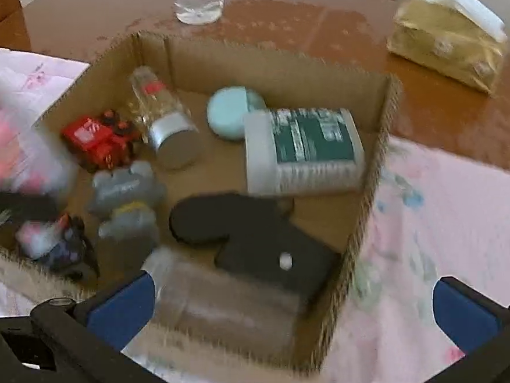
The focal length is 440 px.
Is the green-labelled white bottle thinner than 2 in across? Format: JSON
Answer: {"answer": false}
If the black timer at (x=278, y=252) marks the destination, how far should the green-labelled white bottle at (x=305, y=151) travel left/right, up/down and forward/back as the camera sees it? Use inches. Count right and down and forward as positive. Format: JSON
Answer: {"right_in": -0.7, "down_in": 2.6, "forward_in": -1.2}
